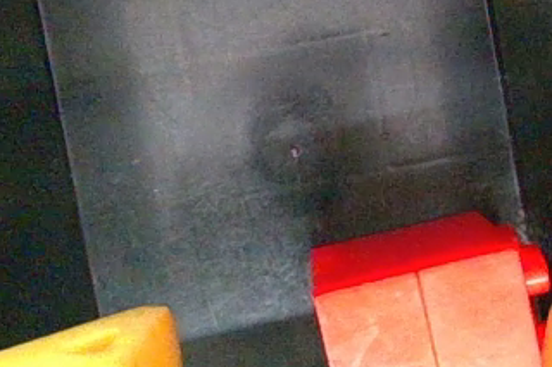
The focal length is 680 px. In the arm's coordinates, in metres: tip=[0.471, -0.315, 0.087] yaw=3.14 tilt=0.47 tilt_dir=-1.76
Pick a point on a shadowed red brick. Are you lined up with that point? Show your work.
Shadowed red brick: at (428, 338)
Where the gripper would land: (344, 282)
Error right in the image ≈ 0.015 m
Error up in the image ≈ -0.010 m
Image right, in the arm's axes = (cos(yaw), sin(yaw)) = (cos(3.14), sin(3.14)) = (-1.000, 0.002)
Image up, in the arm's axes = (-sin(yaw), cos(yaw)) = (-0.002, -1.000)
Move = error right × image right + error up × image up = 0.015 × (-1.000, 0.002) + (-0.010) × (-0.002, -1.000) = (-0.015, 0.010) m
Goal = tip + move = (0.471, -0.315) + (-0.015, 0.010) = (0.456, -0.305) m
Distance to move = √((-0.015)² + 0.010²) = 0.018 m
Lined up (within 0.02 m)? 0.018 < 0.02, so yes
